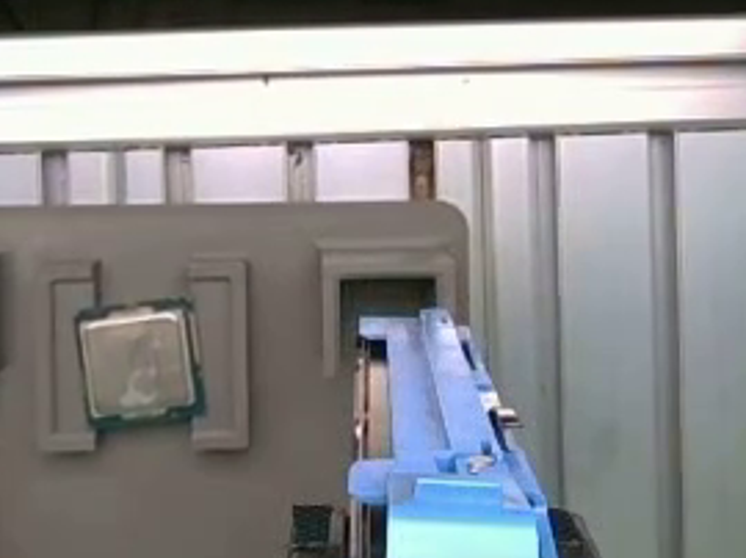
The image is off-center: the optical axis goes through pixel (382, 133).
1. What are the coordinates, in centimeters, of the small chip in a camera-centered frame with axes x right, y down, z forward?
(-7.5, 6.8, 33.7)
